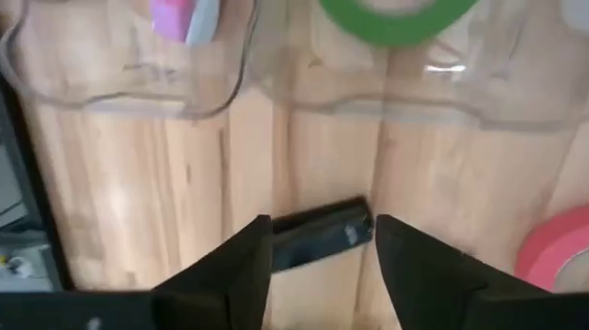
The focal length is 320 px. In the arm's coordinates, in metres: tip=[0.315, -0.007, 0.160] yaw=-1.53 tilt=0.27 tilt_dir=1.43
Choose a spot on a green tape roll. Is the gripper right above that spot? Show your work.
Green tape roll: at (387, 30)
Spot straight below the gripper: (363, 143)
Error right in the image: about 0.012 m
Error up in the image: about 0.082 m
Image right, in the arm's axes = (cos(yaw), sin(yaw)) = (cos(-1.53), sin(-1.53)) = (0.041, -0.999)
Image up, in the arm's axes = (-sin(yaw), cos(yaw)) = (0.999, 0.041)
Move = error right * image right + error up * image up = 0.012 * (0.041, -0.999) + 0.082 * (0.999, 0.041) = (0.082, -0.009) m
New position = tip + move = (0.315, -0.007) + (0.082, -0.009) = (0.397, -0.016) m
Length of the move = sqrt(0.082^2 + (-0.009)^2) = 0.082 m
Lined up (within 0.02 m)? 0.082 >= 0.02, so no
